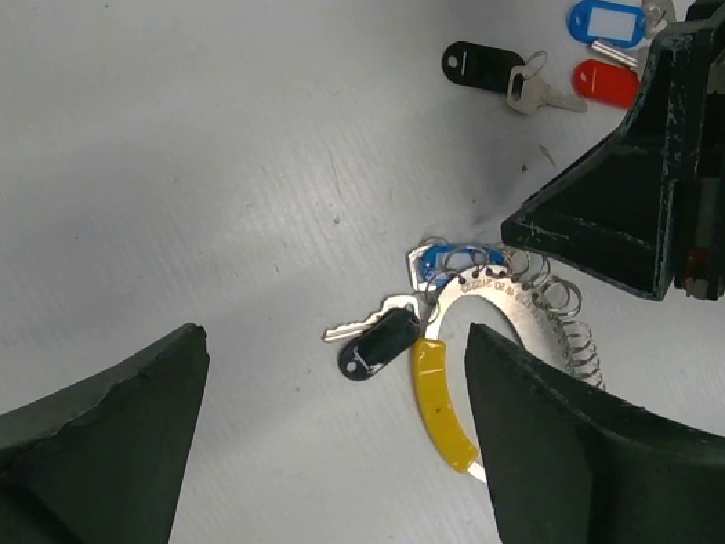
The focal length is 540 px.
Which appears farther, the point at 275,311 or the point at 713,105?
the point at 275,311

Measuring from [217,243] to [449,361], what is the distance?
14.0 cm

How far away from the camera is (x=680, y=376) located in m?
0.347

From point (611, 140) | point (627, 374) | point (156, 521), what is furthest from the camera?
point (627, 374)

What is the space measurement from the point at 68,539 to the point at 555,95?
305 mm

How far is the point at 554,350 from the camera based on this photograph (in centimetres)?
31.4

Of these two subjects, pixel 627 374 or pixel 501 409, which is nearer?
pixel 501 409

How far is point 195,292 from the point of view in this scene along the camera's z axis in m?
0.261

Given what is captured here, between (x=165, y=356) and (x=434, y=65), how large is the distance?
22.7 cm

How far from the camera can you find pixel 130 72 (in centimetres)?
24.4

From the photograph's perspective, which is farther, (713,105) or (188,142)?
(188,142)

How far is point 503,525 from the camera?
0.119 metres

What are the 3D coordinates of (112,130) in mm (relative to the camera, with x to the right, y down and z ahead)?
(-116, -66, 244)

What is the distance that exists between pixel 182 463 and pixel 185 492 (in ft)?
0.549

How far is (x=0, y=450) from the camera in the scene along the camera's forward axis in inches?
2.34

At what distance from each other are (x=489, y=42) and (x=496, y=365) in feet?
0.737

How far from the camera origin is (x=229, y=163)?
10.22 inches

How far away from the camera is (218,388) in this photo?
0.268m

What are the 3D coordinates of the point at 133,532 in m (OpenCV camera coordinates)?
(-0.041, 0.047, 0.095)

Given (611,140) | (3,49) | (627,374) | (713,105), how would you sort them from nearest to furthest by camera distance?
(713,105) → (611,140) → (3,49) → (627,374)

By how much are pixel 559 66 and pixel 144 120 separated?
0.224 m

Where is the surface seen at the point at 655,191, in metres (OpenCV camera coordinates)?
(0.111, -0.031, 0.209)

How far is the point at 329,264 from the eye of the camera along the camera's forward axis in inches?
10.94
